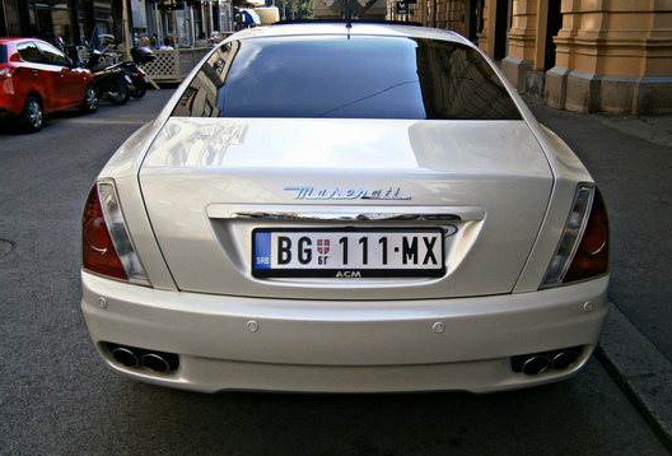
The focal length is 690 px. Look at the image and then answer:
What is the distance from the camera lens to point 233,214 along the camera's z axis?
7.39 ft

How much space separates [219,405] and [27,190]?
5.06 m

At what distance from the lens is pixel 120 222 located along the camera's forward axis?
240cm

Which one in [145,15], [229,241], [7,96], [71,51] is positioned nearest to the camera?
[229,241]

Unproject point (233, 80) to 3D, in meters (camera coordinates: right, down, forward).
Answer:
(-0.47, -0.68, 3.21)

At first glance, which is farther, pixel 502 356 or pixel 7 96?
pixel 7 96

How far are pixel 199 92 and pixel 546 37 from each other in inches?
514

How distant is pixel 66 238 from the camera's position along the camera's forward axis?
5.38 m

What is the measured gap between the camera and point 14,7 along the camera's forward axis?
66.6 feet

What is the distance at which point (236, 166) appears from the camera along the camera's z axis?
2335mm

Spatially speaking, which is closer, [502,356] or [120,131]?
[502,356]

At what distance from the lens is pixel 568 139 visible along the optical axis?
9040 mm

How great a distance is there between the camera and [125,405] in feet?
9.76

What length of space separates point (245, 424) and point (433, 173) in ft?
4.28

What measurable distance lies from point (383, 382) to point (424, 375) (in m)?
0.14

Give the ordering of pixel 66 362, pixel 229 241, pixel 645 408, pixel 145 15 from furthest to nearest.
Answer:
pixel 145 15 > pixel 66 362 > pixel 645 408 > pixel 229 241

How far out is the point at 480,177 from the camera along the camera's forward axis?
2289 mm

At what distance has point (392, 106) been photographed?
2975 mm

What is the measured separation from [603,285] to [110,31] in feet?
97.1

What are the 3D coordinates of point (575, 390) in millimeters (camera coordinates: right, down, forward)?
(1058, 716, 3055)

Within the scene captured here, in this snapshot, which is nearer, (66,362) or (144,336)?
(144,336)

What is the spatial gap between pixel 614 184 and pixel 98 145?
23.1 feet

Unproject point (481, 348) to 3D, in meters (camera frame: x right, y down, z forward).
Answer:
(0.48, 0.39, 2.28)
